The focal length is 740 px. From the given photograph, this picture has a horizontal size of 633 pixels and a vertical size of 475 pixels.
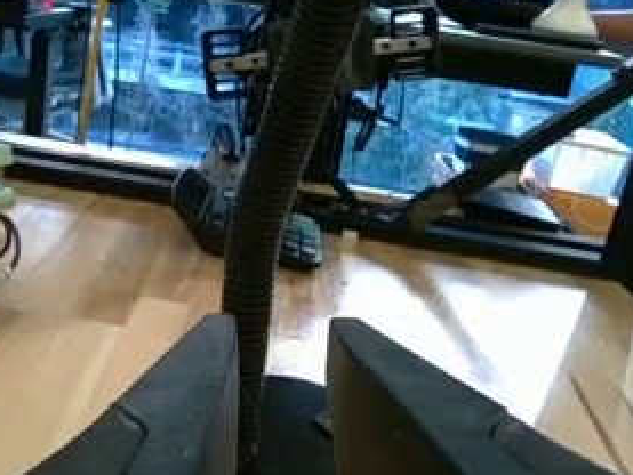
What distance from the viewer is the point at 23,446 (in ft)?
1.185

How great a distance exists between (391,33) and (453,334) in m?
0.241

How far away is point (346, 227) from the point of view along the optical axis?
0.790 m

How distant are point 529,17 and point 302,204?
0.651 m

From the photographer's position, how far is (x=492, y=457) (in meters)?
0.069

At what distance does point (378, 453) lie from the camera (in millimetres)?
86

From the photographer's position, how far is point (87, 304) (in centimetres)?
51.7

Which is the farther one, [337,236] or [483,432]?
[337,236]

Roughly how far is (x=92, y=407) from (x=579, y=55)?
908 mm

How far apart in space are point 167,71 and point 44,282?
2416 mm

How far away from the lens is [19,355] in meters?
0.437

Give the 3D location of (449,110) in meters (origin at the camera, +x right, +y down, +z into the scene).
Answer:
(0.414, -0.410, 2.476)

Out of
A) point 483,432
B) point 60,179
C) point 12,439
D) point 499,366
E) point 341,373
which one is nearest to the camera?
point 483,432

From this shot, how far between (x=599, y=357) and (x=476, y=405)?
22.98 inches

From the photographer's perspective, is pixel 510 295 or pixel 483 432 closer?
pixel 483 432

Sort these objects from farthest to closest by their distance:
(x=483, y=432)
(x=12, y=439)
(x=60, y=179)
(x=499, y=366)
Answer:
(x=60, y=179)
(x=499, y=366)
(x=12, y=439)
(x=483, y=432)

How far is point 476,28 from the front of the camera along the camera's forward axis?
3.904ft

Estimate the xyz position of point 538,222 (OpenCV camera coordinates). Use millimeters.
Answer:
(246, -17, 893)

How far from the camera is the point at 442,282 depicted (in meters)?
0.710

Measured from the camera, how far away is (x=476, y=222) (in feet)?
2.797

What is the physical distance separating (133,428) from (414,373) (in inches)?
1.30

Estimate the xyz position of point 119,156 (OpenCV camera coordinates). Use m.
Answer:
(-0.234, -0.096, 0.853)

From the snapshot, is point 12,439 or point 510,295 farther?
point 510,295
